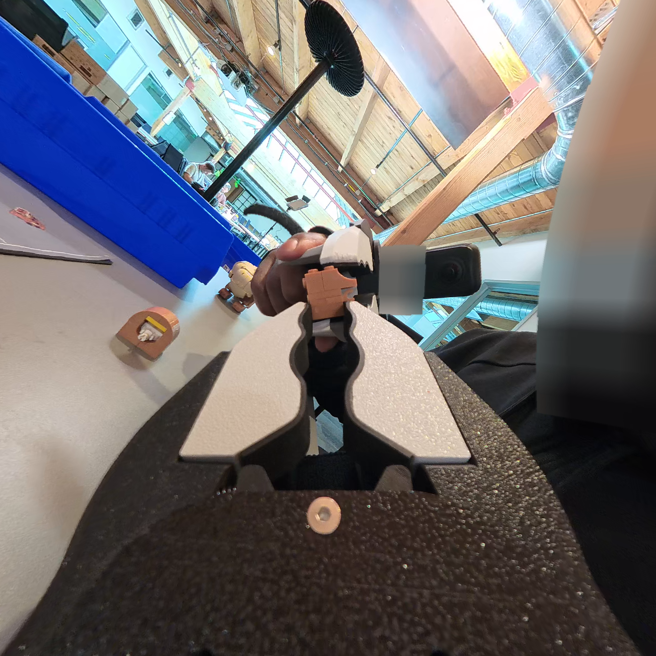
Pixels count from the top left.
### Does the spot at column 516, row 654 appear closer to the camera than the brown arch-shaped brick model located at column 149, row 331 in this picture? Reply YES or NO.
YES

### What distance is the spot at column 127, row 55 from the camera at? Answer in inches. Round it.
193 in

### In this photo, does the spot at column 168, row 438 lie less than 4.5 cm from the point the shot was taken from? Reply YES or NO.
NO

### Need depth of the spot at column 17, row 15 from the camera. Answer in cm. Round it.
179 cm

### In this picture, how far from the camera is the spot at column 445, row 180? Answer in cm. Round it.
187 cm

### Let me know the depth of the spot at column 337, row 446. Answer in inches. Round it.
87 in

